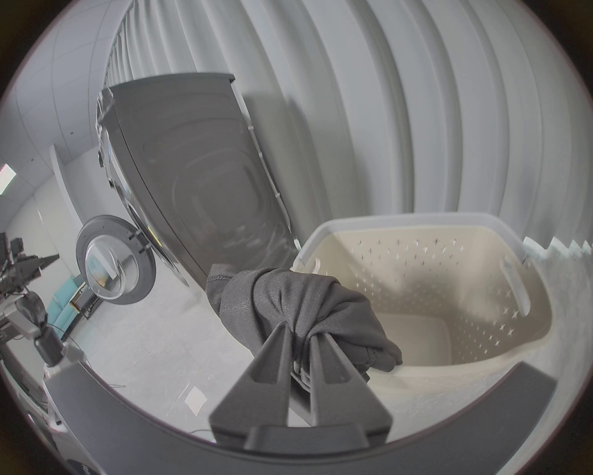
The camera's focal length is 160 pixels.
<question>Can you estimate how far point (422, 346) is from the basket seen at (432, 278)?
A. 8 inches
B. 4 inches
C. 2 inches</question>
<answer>A</answer>
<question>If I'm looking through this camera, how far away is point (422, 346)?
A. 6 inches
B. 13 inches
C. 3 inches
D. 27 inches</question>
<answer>B</answer>
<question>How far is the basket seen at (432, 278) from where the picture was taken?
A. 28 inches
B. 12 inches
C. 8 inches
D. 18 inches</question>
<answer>B</answer>
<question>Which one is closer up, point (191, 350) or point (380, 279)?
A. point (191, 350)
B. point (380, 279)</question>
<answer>B</answer>
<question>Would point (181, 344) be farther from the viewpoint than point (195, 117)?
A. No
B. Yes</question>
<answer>B</answer>
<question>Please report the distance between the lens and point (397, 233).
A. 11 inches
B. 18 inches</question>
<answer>A</answer>
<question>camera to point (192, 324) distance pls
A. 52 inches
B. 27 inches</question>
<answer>B</answer>
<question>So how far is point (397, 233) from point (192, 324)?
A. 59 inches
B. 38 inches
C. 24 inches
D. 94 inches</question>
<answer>B</answer>
